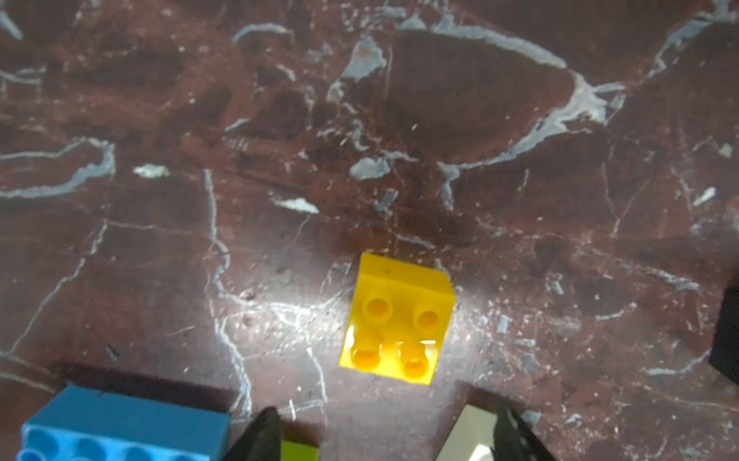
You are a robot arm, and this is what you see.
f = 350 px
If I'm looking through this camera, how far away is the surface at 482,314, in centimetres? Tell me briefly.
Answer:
The camera is separated from the surface at 482,314 by 13.1 centimetres.
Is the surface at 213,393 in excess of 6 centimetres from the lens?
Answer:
yes
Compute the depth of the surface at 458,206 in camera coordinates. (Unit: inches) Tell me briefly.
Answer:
Relative to the camera, the surface at 458,206 sits at a depth of 4.8 inches.
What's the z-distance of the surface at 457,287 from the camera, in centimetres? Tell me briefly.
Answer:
The range from the camera to the surface at 457,287 is 12.9 centimetres.
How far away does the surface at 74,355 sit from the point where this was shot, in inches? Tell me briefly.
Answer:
From where the picture was taken, the surface at 74,355 is about 5.6 inches away.
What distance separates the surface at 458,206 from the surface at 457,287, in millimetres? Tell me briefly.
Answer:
Straight-line distance, the surface at 458,206 to the surface at 457,287: 29 millimetres.
